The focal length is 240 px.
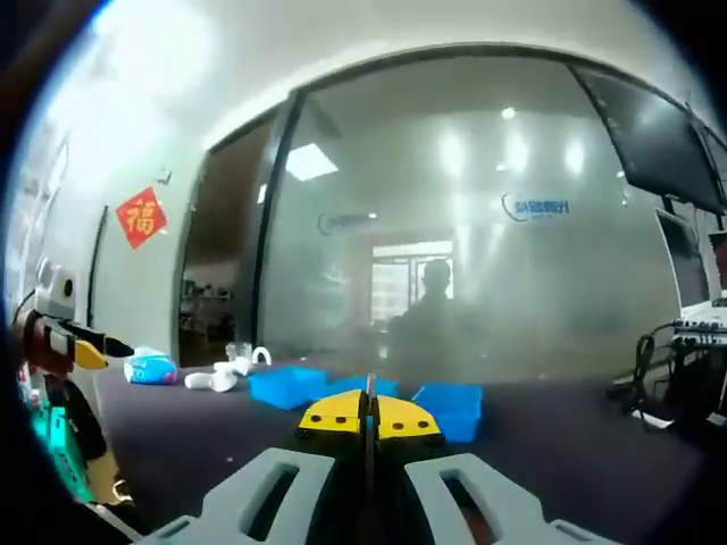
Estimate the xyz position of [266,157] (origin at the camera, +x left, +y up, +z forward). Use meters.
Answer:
(0.562, 0.633, 1.038)

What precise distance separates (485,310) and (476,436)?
0.407 metres

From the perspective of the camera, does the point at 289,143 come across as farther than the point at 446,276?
Yes

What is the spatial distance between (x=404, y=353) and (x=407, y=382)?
0.290 feet

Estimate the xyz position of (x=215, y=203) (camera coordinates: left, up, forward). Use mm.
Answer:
(1038, 492, 1258)

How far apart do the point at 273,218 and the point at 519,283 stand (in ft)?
3.265

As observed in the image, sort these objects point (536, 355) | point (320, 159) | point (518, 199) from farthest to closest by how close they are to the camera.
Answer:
point (320, 159) > point (518, 199) > point (536, 355)

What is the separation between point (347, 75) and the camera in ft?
3.315

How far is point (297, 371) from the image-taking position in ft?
1.860

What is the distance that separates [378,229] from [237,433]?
2.279 feet

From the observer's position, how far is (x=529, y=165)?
2.045 ft

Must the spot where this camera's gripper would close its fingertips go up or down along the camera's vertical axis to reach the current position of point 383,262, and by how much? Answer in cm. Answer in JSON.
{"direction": "up", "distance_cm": 10.8}

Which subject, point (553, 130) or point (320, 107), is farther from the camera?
point (320, 107)

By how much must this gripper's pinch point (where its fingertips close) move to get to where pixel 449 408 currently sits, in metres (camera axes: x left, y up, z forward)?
(-0.137, -0.201, 0.286)

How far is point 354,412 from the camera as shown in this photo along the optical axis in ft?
0.267

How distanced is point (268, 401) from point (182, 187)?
68.92 inches

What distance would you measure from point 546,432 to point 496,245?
530 mm

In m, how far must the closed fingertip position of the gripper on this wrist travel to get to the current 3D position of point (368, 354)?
0.643

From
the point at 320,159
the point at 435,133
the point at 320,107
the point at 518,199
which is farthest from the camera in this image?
the point at 320,107

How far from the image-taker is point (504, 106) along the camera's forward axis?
2.201 feet

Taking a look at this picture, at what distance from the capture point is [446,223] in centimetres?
70.7

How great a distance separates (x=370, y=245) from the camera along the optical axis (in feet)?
2.593

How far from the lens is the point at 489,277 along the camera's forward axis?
2.104 feet

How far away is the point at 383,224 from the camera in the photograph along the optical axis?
78.6 centimetres

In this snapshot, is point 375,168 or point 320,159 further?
point 320,159

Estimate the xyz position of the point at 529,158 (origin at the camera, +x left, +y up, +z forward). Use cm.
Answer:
(-53.5, 41.8, 62.5)

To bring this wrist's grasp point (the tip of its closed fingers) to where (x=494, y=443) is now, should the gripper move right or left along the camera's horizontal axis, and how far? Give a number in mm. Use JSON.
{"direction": "right", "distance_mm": 163}
